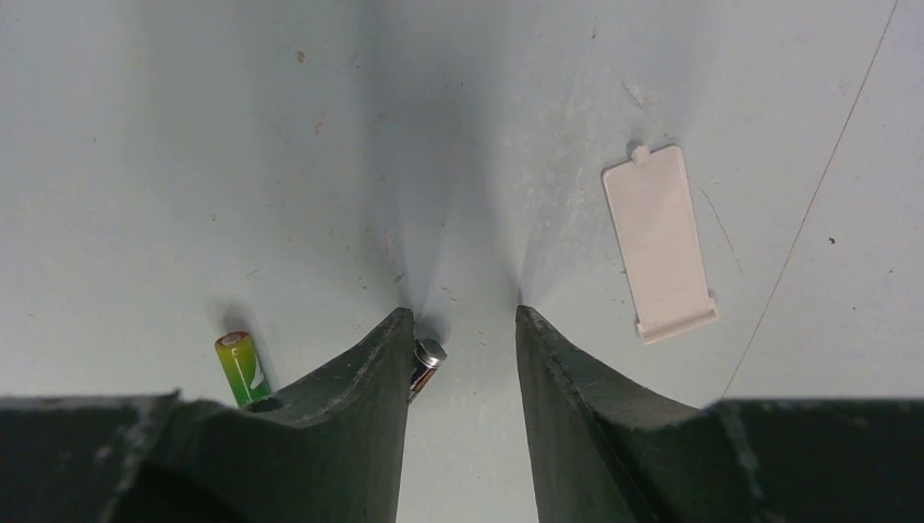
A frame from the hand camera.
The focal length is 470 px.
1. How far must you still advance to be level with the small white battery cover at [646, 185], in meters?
Approximately 0.025 m
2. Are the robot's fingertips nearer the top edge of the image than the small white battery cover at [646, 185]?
No
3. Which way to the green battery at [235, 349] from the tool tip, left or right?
Left
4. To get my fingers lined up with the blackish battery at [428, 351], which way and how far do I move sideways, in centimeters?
Left: 1.2 cm
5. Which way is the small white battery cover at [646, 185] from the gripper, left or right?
Right
